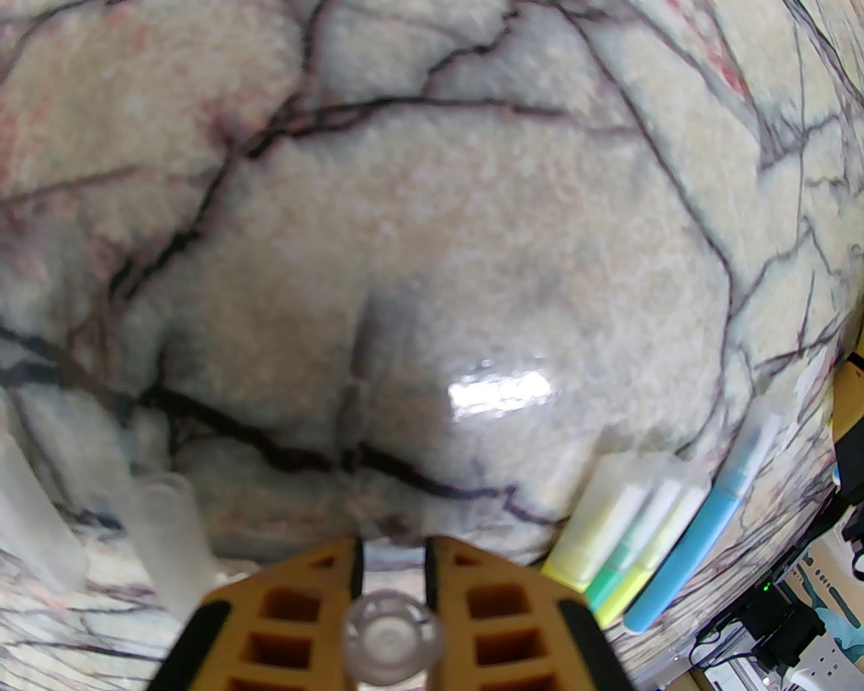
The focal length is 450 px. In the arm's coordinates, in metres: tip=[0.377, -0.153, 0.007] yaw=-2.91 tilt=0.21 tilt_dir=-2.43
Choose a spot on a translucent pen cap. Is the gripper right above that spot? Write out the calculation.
Translucent pen cap: pixel (55, 540)
Going straight down, the gripper lands at: (368, 539)
Offset right in the picture ≈ -0.073 m
Offset up in the picture ≈ 0.006 m
Picture right, in the arm's axes = (cos(yaw), sin(yaw)) = (cos(-2.91), sin(-2.91)) = (-0.973, -0.230)
Picture up, in the arm's axes = (-sin(yaw), cos(yaw)) = (0.230, -0.973)
Move = offset right × picture right + offset up × picture up = -0.073 × (-0.973, -0.230) + 0.006 × (0.230, -0.973) = (0.072, 0.011) m
Goal = tip + move = (0.377, -0.153) + (0.072, 0.011) = (0.449, -0.142) m
Length of the move = √(0.072² + 0.011²) = 0.073 m
Lined up (within 0.02 m)? 0.073 ≥ 0.02, so no
